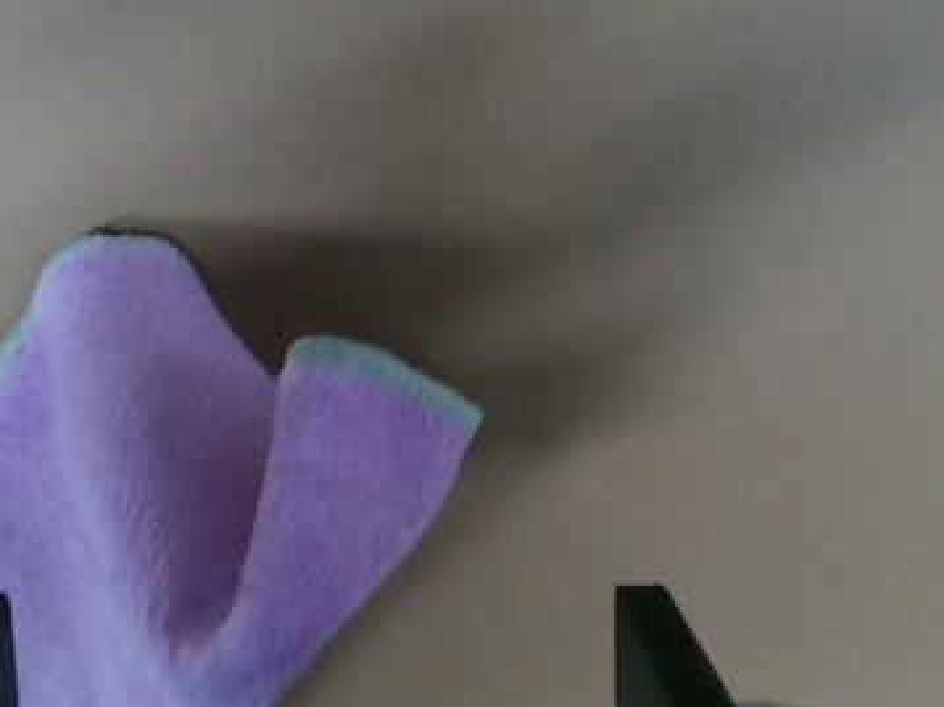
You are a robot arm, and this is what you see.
the purple towel near 183,515 offset from gripper (L/R): 2.9 cm to the left
jaw tips to the purple towel near 183,515 forward along the approach axis: 3.7 cm
